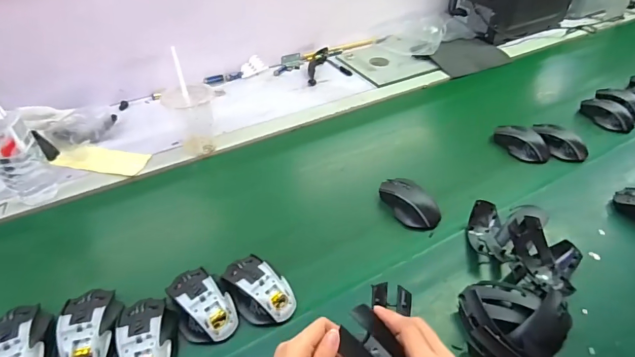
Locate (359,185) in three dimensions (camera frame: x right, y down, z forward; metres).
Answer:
(0.099, 0.016, 0.903)

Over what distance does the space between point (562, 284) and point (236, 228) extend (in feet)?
2.042

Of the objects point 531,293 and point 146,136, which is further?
point 146,136

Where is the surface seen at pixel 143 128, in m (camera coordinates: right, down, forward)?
(-0.367, -0.105, 0.816)

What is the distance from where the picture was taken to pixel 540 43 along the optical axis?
123.5 centimetres

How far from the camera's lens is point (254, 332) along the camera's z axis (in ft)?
1.686

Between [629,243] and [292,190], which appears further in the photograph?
[292,190]

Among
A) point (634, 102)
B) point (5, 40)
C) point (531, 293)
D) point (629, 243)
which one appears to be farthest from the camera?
point (634, 102)

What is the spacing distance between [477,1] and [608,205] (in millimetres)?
741

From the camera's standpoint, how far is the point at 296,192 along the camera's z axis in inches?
35.84

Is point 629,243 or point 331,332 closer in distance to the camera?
point 331,332

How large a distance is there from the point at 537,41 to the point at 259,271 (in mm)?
1192

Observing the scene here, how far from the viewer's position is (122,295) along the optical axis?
0.749m

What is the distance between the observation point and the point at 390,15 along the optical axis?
1187mm

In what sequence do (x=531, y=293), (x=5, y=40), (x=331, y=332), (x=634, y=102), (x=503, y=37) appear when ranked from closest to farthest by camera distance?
(x=331, y=332) < (x=531, y=293) < (x=5, y=40) < (x=634, y=102) < (x=503, y=37)

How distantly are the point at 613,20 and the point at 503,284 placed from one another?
4.225ft

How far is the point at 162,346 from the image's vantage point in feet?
1.549

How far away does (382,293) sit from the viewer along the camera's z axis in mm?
520

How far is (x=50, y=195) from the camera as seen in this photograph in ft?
2.268

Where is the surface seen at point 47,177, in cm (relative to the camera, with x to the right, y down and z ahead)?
(-47.4, -0.2, 68.1)

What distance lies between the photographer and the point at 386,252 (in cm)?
63.9

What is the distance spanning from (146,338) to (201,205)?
39.5cm

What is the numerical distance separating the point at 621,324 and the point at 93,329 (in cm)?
69.1
